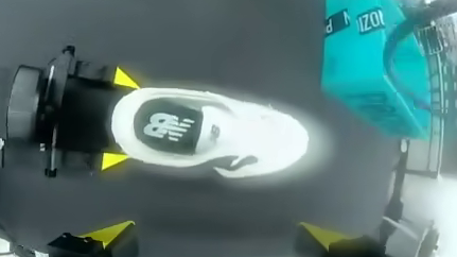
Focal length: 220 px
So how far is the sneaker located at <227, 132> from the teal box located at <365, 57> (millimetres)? My estimate is 306 mm.
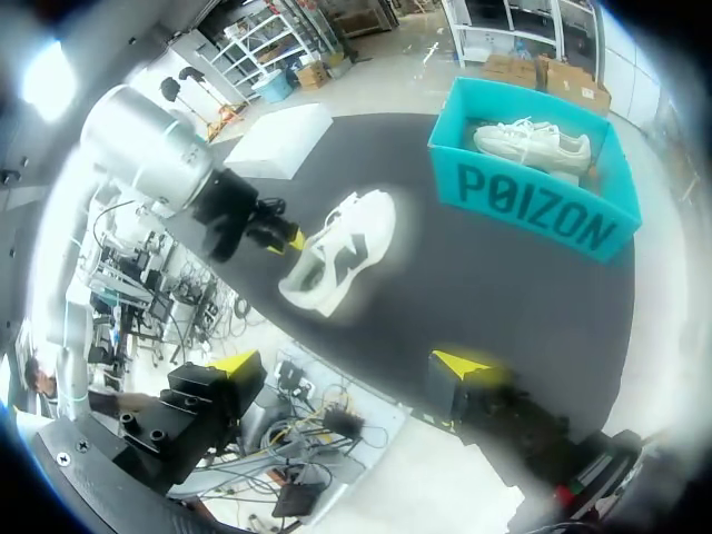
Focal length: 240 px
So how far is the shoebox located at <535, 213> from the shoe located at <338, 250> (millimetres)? My estimate is 367 mm.
